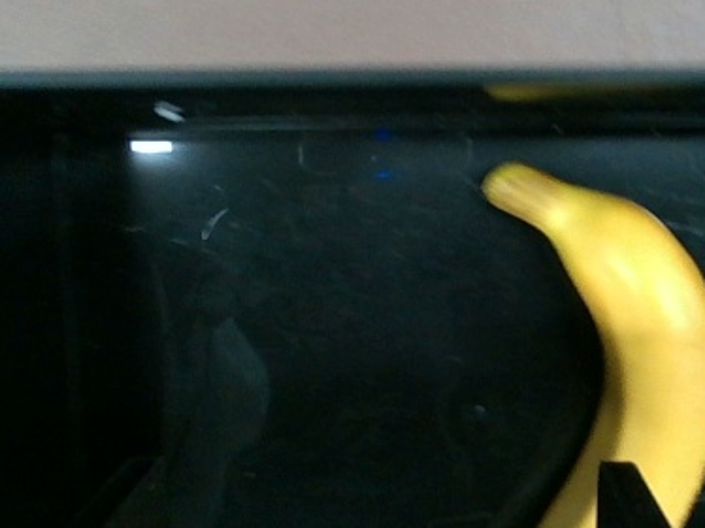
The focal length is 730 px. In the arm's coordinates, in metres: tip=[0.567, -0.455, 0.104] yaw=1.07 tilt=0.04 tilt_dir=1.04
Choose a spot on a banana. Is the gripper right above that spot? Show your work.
Banana: pixel (638, 281)
Where the gripper would land: (390, 368)
Gap right in the image: about 0.082 m
Gap up in the image: about 0.036 m
Image right, in the arm's axes = (cos(yaw), sin(yaw)) = (cos(1.07), sin(1.07)) = (0.480, 0.877)
Image up, in the arm's axes = (-sin(yaw), cos(yaw)) = (-0.877, 0.480)
Move = gap right * image right + gap up * image up = 0.082 * (0.480, 0.877) + 0.036 * (-0.877, 0.480) = (0.008, 0.089) m
Target = tip + move = (0.567, -0.455) + (0.008, 0.089) = (0.575, -0.366) m
Length of the move = sqrt(0.008^2 + 0.089^2) = 0.089 m
Lined up (within 0.02 m)? 0.089 >= 0.02, so no
